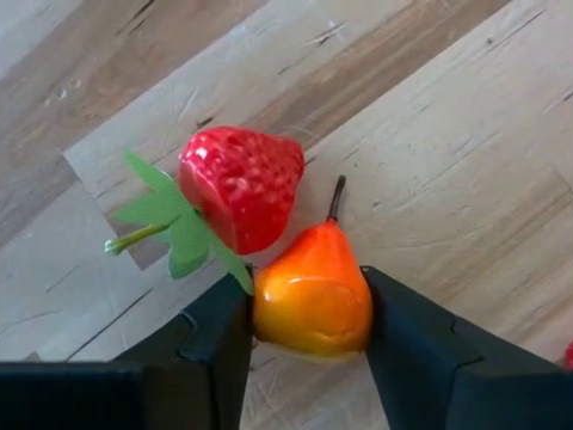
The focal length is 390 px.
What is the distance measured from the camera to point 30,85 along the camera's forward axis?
0.380 ft

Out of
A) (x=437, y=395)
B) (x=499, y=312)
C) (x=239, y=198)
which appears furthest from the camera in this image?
(x=499, y=312)

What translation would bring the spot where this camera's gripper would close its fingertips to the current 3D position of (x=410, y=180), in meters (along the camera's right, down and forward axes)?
(0.031, -0.030, 0.003)

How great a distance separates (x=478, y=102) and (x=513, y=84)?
0.038 feet

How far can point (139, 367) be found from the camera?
0.03 metres

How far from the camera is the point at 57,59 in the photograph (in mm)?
116

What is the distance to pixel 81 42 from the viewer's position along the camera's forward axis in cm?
11.7

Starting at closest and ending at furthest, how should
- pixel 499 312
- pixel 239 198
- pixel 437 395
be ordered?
pixel 437 395, pixel 239 198, pixel 499 312

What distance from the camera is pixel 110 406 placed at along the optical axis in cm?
3.4

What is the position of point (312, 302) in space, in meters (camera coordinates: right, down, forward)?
(0.005, 0.018, 0.080)

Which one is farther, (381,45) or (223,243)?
(381,45)

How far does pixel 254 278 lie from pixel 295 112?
5.2cm

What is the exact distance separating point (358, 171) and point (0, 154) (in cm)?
11.0

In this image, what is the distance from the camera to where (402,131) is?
0.11m

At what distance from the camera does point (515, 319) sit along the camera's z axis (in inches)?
4.32

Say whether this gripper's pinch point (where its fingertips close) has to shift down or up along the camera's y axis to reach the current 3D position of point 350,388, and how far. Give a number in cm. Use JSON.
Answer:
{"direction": "down", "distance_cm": 2.9}

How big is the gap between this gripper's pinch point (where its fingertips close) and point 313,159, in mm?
36

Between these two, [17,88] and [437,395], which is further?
[17,88]

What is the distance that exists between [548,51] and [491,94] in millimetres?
21

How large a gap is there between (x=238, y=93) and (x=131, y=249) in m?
0.06

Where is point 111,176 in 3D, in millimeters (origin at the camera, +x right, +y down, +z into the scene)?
(-53, -12, 114)

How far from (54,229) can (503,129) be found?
0.14 meters

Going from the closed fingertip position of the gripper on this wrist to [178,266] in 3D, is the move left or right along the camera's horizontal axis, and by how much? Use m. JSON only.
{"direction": "left", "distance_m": 0.034}

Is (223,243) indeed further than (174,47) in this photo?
No

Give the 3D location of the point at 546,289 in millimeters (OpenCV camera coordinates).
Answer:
(72, 21, 110)

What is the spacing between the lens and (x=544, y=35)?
116 millimetres

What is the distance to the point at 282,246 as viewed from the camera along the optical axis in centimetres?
11.1
